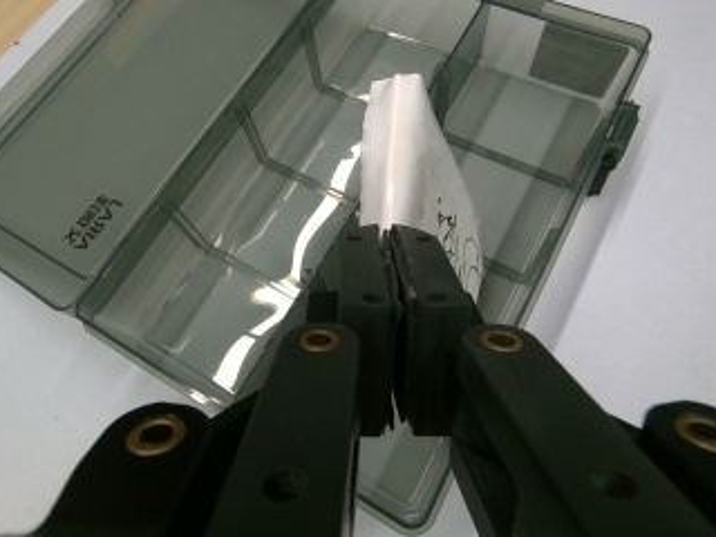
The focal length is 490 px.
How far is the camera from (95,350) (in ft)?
0.640

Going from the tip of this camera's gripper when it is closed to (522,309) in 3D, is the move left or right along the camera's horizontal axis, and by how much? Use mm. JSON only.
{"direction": "right", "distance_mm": 54}

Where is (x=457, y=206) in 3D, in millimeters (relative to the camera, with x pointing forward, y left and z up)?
(138, -28, 17)

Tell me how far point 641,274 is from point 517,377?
15.3 cm

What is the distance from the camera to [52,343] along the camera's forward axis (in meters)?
0.198

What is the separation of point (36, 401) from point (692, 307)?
0.256 meters

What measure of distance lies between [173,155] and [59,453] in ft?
0.429

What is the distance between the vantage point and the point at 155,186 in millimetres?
212

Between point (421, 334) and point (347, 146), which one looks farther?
point (347, 146)

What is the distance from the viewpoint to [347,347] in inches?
2.80

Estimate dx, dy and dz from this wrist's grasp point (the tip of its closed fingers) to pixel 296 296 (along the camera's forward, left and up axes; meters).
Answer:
(0.083, 0.033, -0.004)

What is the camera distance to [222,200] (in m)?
0.207

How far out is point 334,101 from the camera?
232 mm

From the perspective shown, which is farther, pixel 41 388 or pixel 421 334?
pixel 41 388

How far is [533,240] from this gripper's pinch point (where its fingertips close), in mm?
107

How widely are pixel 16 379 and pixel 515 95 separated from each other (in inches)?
9.74

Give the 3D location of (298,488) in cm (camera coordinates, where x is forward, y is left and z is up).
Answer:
(5.0, 0.6, -2.3)

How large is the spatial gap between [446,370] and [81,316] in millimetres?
135

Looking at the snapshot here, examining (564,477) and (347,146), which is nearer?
(564,477)

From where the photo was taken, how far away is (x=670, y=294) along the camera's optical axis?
0.186m

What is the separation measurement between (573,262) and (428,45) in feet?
0.425

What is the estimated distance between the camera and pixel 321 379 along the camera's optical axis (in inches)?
2.56

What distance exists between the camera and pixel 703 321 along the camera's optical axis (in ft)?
0.593

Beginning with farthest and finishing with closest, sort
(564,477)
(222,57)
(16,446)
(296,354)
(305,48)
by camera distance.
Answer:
(222,57) > (305,48) > (16,446) > (296,354) > (564,477)

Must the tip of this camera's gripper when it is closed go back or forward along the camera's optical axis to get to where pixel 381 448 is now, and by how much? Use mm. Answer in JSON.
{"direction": "forward", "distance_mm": 60}

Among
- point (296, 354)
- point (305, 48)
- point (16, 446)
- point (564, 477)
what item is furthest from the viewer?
point (305, 48)

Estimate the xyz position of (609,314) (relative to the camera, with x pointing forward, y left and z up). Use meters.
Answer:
(0.185, -0.096, -0.017)
